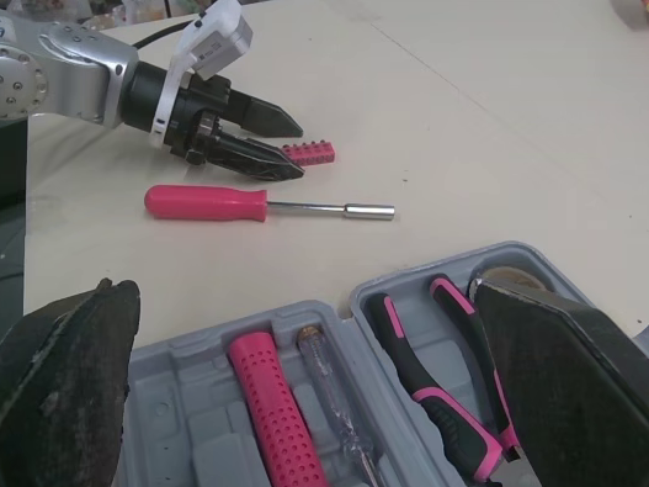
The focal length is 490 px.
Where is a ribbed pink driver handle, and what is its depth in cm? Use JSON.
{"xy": [301, 486], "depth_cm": 20.0}
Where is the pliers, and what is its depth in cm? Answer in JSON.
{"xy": [489, 461], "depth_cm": 20.3}
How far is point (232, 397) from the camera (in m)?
0.241
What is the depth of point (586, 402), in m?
0.066
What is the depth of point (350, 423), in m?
0.226
